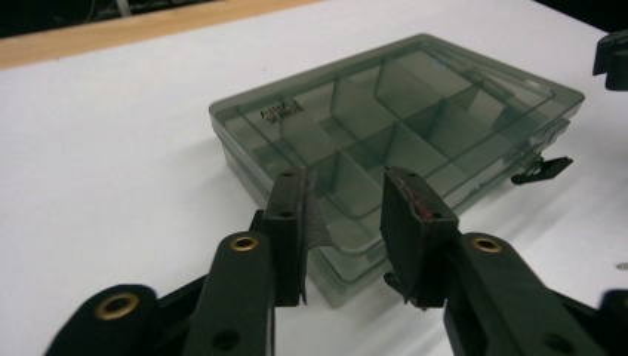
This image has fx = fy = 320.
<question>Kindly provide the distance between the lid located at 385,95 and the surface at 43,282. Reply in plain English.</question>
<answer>Measured point to point, the lid located at 385,95 and the surface at 43,282 are 25.9 cm apart.</answer>
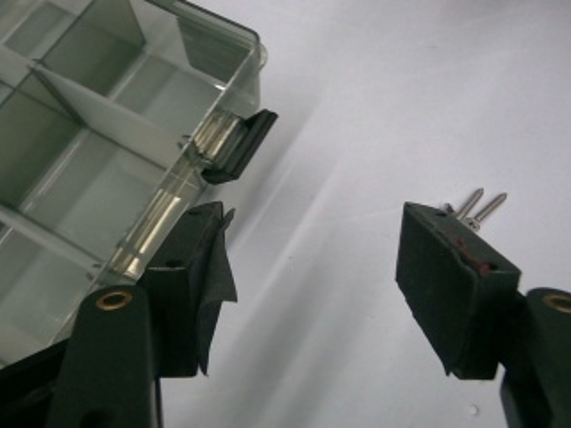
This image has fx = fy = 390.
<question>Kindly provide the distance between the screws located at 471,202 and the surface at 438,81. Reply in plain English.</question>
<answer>Measured point to point, the screws located at 471,202 and the surface at 438,81 are 6.2 cm apart.</answer>
